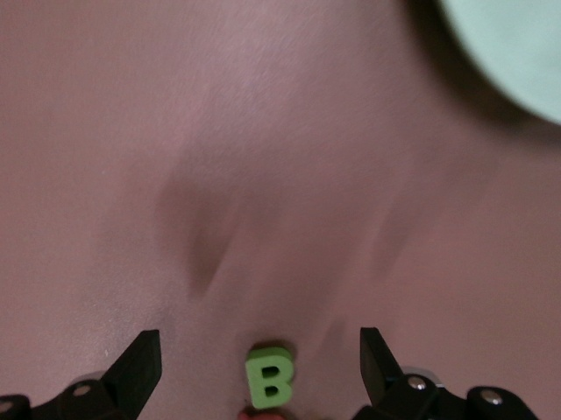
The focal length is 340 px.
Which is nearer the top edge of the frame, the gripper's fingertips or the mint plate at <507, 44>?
the mint plate at <507, 44>
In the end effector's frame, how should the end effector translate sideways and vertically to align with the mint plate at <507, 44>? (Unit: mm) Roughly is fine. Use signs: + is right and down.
(120, -140)
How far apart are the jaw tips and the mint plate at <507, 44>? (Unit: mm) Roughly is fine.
185
